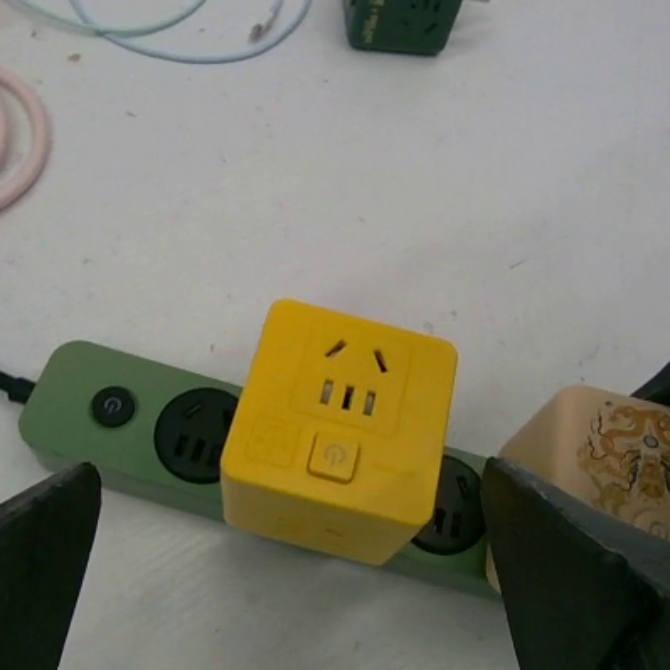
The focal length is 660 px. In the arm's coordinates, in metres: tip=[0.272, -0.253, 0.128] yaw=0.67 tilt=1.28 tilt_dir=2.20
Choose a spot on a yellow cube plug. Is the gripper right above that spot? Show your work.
Yellow cube plug: pixel (342, 428)
Going straight down, the gripper lands at: (282, 505)
Error right in the picture: about 0.016 m
Error up in the picture: about 0.020 m
Picture right, in the arm's axes = (cos(yaw), sin(yaw)) = (cos(0.67), sin(0.67)) = (0.784, 0.621)
Picture up, in the arm's axes = (-sin(yaw), cos(yaw)) = (-0.621, 0.784)
Move = error right * picture right + error up * picture up = 0.016 * (0.784, 0.621) + 0.020 * (-0.621, 0.784) = (0.000, 0.026) m
New position = tip + move = (0.272, -0.253) + (0.000, 0.026) = (0.272, -0.227) m
Length of the move = sqrt(0.000^2 + 0.026^2) = 0.026 m
Lined up (within 0.02 m)? 0.026 >= 0.02, so no
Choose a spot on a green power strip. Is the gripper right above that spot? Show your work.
Green power strip: pixel (71, 398)
Going straight down, the gripper lands at: (282, 505)
Error right in the picture: about -0.073 m
Error up in the picture: about 0.051 m
Picture right, in the arm's axes = (cos(yaw), sin(yaw)) = (cos(0.67), sin(0.67)) = (0.784, 0.621)
Picture up, in the arm's axes = (-sin(yaw), cos(yaw)) = (-0.621, 0.784)
Move = error right * picture right + error up * picture up = -0.073 * (0.784, 0.621) + 0.051 * (-0.621, 0.784) = (-0.089, -0.005) m
New position = tip + move = (0.272, -0.253) + (-0.089, -0.005) = (0.183, -0.258) m
Length of the move = sqrt((-0.089)^2 + (-0.005)^2) = 0.089 m
Lined up (within 0.02 m)? 0.089 >= 0.02, so no
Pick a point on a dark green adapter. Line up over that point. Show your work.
Dark green adapter: pixel (411, 2)
Going straight down, the gripper lands at: (282, 505)
Error right in the picture: about 0.066 m
Error up in the picture: about 0.282 m
Picture right, in the arm's axes = (cos(yaw), sin(yaw)) = (cos(0.67), sin(0.67)) = (0.784, 0.621)
Picture up, in the arm's axes = (-sin(yaw), cos(yaw)) = (-0.621, 0.784)
Move = error right * picture right + error up * picture up = 0.066 * (0.784, 0.621) + 0.282 * (-0.621, 0.784) = (-0.123, 0.262) m
New position = tip + move = (0.272, -0.253) + (-0.123, 0.262) = (0.149, 0.009) m
Length of the move = sqrt((-0.123)^2 + 0.262^2) = 0.289 m
Already lined up (within 0.02 m)? 0.289 >= 0.02, so no
